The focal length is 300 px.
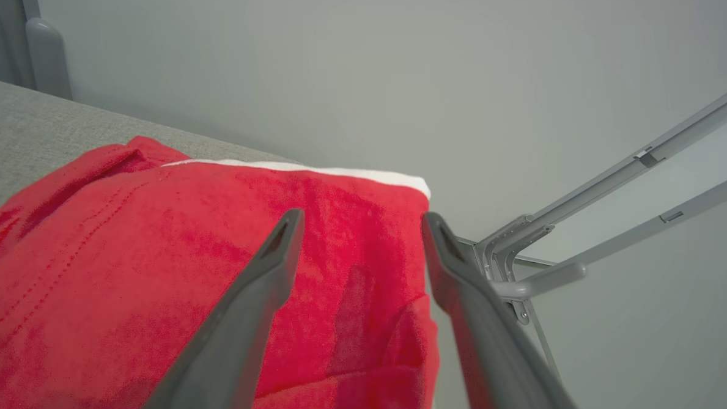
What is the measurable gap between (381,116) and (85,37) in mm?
440

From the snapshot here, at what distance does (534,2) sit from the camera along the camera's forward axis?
1.307 ft

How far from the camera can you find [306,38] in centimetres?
42.2

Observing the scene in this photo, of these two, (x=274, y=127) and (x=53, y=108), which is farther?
(x=274, y=127)

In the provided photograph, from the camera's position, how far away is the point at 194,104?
1.594ft

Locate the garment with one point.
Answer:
(158,279)

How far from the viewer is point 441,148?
60.8 cm

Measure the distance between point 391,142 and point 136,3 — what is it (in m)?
0.43

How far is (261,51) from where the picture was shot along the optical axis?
0.43 m

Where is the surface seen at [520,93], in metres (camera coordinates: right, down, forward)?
(0.270, -0.192, 0.511)

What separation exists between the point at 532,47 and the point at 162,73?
56.0 cm

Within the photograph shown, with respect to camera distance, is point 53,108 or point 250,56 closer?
point 53,108

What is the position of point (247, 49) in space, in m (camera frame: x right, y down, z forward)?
(-0.166, -0.222, 0.425)

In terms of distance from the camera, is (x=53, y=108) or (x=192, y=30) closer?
(x=53, y=108)

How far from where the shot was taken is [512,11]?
40.8 cm

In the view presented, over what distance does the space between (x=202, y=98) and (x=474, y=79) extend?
44.3 centimetres

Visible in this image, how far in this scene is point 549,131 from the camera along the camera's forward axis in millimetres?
565

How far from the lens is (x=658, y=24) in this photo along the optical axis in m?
0.41
